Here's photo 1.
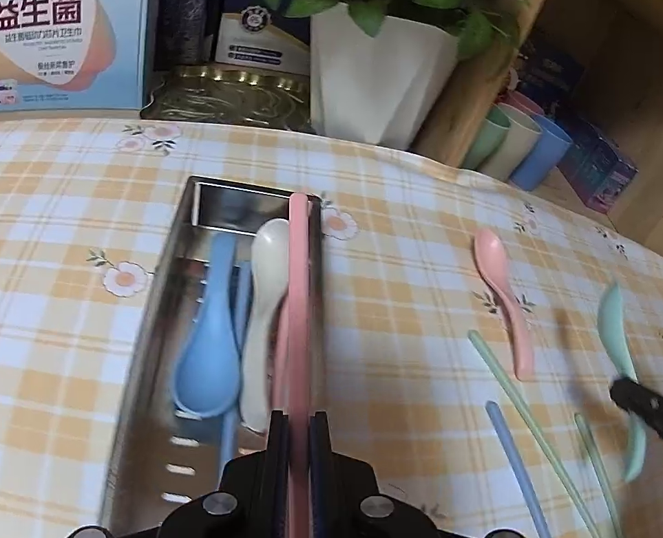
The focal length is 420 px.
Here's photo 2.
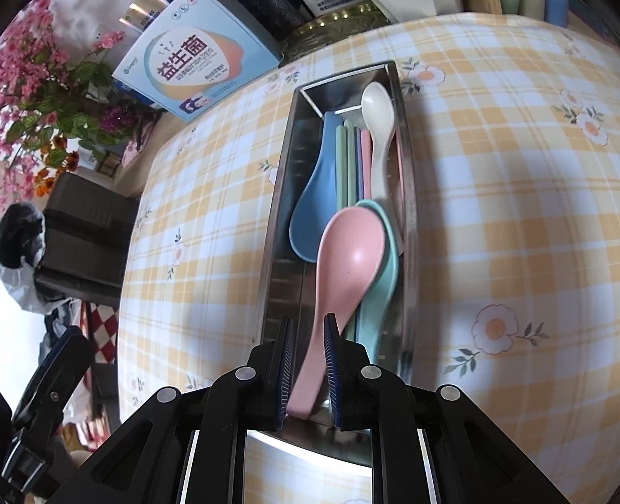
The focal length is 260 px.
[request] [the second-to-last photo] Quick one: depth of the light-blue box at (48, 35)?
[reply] 13.7 in
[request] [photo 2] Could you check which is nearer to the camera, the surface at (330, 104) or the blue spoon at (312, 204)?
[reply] the blue spoon at (312, 204)
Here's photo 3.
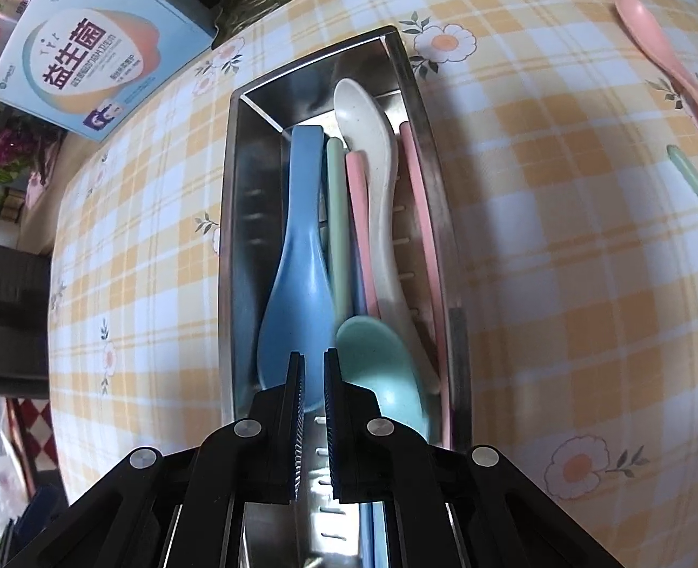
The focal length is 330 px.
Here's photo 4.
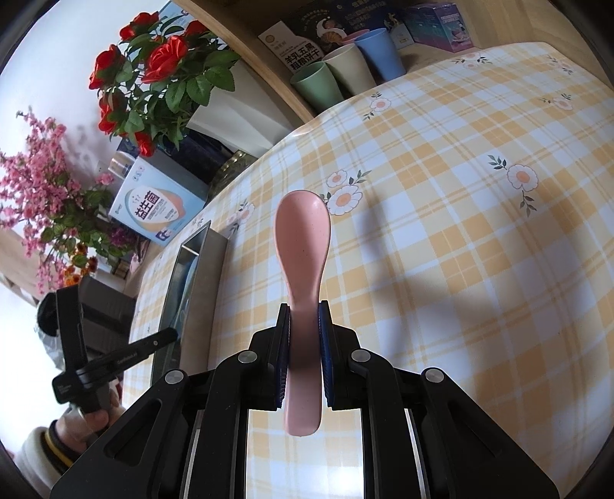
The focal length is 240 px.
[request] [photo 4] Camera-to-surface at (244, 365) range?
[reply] 2.8 in
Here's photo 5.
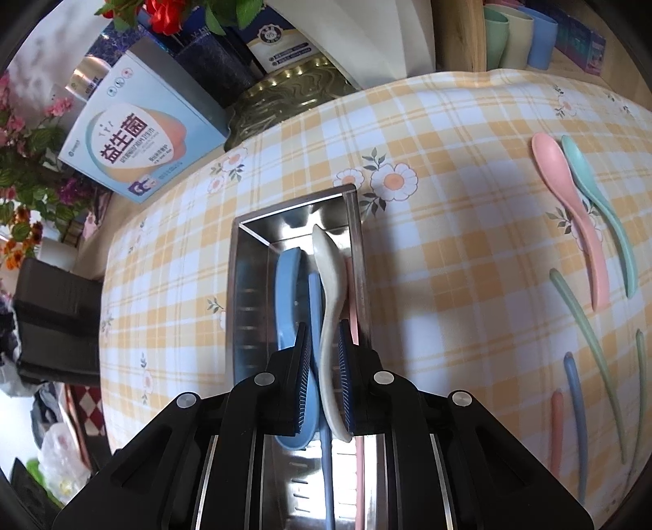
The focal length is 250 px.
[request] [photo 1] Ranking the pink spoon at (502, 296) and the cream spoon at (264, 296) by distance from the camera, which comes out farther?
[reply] the pink spoon
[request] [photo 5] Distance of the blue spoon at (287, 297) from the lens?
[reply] 6.7 in
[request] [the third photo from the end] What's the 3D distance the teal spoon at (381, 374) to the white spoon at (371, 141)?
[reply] 4.0 in
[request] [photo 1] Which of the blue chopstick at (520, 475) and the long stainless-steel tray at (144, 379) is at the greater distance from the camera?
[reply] the blue chopstick
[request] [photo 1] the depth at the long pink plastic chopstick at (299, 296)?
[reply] 5.8 in
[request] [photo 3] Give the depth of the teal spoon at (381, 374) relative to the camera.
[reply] 4.5 in
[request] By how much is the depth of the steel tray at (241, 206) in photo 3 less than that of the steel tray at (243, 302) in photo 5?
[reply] 1.0 in
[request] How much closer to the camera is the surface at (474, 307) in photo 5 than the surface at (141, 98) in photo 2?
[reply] 17.1 in
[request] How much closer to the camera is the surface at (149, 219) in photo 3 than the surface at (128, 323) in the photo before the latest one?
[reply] 18.5 in
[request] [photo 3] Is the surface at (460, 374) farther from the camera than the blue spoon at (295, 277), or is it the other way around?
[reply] the blue spoon at (295, 277)
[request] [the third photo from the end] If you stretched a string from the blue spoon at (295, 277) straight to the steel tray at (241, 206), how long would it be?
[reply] 1.6 in
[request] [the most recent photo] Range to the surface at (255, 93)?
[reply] 14.6 in
